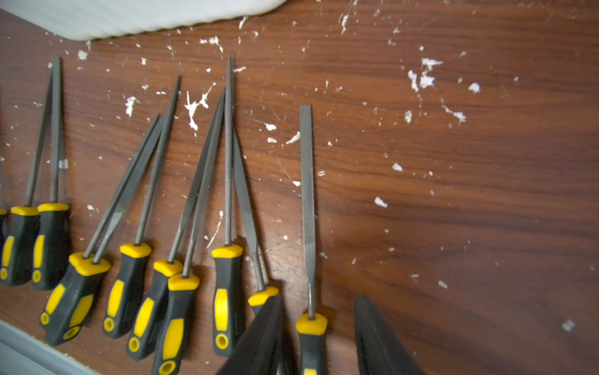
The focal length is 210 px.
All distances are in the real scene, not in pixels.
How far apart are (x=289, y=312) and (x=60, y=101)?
0.254 m

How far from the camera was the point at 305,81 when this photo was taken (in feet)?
0.432

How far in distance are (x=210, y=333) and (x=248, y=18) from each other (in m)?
0.201

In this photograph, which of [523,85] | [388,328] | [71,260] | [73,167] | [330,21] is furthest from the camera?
[73,167]

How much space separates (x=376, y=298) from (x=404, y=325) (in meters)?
0.019

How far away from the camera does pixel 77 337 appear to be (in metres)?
0.173

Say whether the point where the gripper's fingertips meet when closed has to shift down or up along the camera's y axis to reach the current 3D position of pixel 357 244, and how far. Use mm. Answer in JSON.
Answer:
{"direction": "up", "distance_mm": 20}

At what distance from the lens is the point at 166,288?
0.457ft

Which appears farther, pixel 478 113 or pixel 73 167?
pixel 73 167

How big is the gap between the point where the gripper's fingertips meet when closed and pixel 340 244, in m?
0.039

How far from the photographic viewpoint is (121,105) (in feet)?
0.552

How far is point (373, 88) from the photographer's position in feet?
0.399

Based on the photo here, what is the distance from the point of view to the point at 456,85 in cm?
11.2

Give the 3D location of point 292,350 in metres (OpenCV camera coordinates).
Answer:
(-0.010, 0.093, 0.129)

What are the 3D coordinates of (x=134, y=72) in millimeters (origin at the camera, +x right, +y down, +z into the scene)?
(-137, -85, 166)

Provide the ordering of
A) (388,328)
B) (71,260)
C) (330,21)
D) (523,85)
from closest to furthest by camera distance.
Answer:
(388,328) < (523,85) < (330,21) < (71,260)

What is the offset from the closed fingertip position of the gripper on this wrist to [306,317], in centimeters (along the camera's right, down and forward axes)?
(-0.1, 2.1, 3.0)

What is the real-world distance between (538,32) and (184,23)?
8.31 inches

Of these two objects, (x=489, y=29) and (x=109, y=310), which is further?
(x=109, y=310)

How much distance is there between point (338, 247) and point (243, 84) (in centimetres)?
11.7

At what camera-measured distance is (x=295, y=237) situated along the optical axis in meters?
0.130

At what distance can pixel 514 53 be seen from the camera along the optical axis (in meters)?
0.106

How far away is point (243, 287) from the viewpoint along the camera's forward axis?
13.8cm

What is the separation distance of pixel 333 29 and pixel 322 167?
0.079m

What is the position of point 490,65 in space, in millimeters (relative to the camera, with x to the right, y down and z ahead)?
(94, -59, 108)

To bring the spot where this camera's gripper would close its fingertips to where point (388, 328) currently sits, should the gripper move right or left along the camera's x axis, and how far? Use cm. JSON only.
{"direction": "right", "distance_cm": 2.6}

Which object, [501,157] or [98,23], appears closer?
[501,157]
